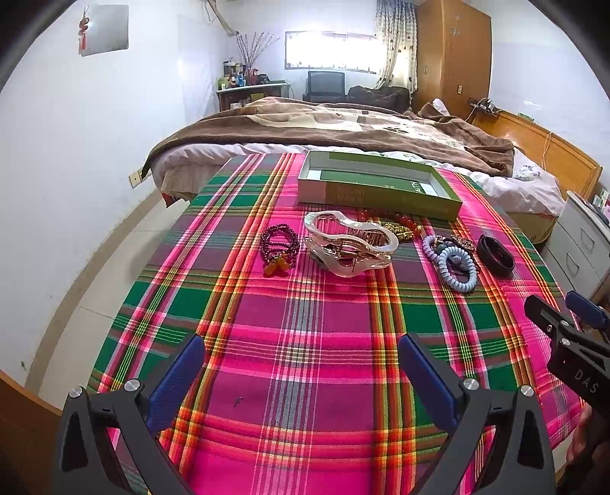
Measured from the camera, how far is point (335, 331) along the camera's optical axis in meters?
0.177

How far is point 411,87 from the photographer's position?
1.862 meters

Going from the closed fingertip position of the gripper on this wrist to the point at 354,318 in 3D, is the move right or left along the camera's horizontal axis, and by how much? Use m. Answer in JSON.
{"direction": "right", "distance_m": 0.043}

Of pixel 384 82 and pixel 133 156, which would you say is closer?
pixel 133 156

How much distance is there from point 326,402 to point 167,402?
4.15 inches

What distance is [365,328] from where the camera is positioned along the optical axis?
0.178m

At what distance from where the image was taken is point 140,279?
0.702ft

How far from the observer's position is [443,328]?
0.173 meters

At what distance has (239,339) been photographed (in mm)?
171

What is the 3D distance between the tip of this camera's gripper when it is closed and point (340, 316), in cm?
6.5

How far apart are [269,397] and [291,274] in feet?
0.380

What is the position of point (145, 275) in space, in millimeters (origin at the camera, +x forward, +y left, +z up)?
(218, 174, -10)

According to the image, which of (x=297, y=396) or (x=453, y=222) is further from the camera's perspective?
(x=453, y=222)

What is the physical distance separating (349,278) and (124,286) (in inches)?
42.74

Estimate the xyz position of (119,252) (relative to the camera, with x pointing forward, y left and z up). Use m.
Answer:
(1.031, 1.036, 0.081)

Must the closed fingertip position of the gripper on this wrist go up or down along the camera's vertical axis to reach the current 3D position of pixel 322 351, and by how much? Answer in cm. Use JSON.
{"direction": "down", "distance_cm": 2.8}

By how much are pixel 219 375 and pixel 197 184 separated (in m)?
0.713

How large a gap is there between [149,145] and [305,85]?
75.93 inches

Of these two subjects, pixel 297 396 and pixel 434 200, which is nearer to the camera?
pixel 297 396

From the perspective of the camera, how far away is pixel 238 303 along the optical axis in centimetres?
19.6

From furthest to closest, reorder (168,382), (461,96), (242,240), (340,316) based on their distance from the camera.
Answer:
(461,96) > (242,240) > (340,316) > (168,382)

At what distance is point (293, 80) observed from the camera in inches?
82.85

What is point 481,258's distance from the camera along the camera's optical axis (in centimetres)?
23.3

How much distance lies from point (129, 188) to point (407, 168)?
149.8cm

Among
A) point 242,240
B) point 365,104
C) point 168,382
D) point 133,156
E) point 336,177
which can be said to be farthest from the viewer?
point 365,104

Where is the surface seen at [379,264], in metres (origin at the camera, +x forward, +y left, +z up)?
(0.214, -0.073, 0.002)

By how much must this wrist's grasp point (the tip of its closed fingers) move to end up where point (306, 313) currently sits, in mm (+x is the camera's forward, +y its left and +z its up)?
(60, -3, -4)
